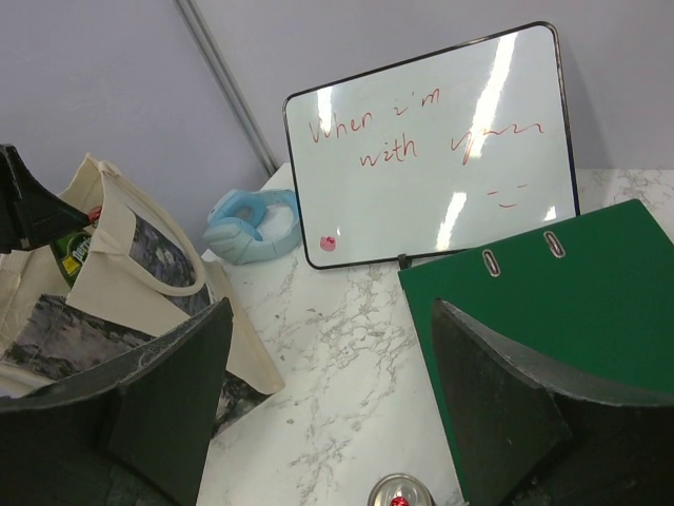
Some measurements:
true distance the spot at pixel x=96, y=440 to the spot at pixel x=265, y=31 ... 34.1 inches
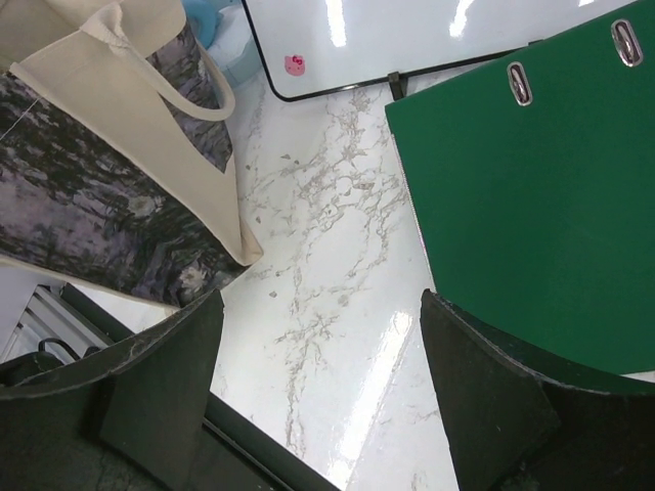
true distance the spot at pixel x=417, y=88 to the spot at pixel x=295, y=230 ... 8.7 inches
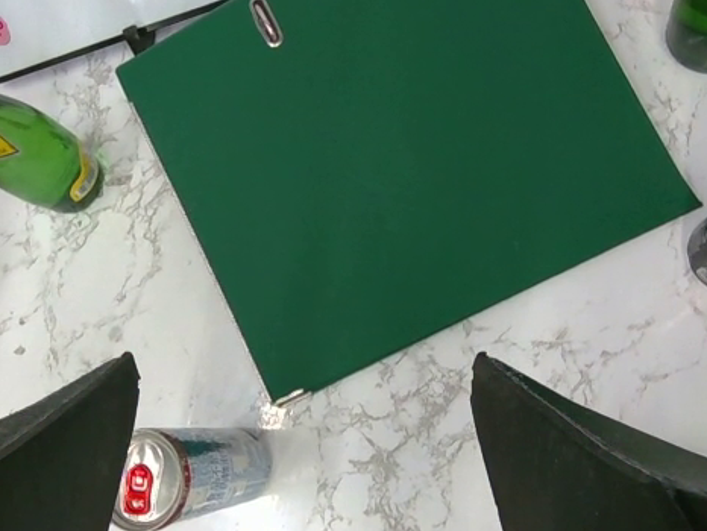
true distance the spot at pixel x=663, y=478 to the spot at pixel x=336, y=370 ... 13.6 inches
